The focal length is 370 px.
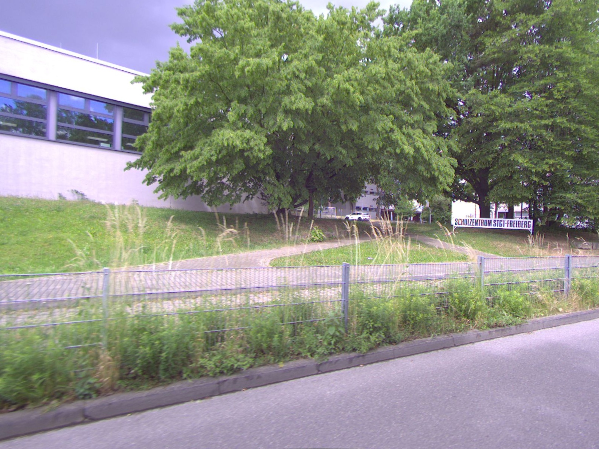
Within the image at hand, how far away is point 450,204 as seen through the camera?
66.1m

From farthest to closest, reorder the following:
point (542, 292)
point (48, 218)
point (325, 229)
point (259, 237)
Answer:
point (325, 229), point (259, 237), point (48, 218), point (542, 292)

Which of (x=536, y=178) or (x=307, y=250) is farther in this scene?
(x=536, y=178)

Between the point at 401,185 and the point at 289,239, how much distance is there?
5.53 m

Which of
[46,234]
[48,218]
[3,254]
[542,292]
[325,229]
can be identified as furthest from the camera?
[325,229]

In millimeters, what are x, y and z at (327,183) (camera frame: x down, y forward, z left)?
(-2503, 23607, -1844)

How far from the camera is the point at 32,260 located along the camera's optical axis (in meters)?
9.68

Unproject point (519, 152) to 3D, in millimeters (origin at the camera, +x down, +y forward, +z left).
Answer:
(-3354, 17262, -10654)

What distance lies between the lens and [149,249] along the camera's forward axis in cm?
1148

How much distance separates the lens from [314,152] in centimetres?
1838

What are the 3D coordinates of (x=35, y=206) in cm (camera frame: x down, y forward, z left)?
(-57, 1291, 882)

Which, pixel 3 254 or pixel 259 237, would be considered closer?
pixel 3 254

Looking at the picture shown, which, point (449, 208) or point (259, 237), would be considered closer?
point (259, 237)

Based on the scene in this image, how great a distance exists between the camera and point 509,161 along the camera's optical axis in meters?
20.9

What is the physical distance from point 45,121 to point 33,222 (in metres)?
10.4

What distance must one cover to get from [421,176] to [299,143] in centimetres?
650

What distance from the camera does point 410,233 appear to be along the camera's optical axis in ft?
62.9

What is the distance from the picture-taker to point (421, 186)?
621 inches

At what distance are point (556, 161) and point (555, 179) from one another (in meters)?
3.37

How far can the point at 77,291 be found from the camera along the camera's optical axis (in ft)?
22.1

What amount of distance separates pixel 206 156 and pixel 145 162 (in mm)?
7766

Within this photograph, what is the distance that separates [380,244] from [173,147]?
8828 mm

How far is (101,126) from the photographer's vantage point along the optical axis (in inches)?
834
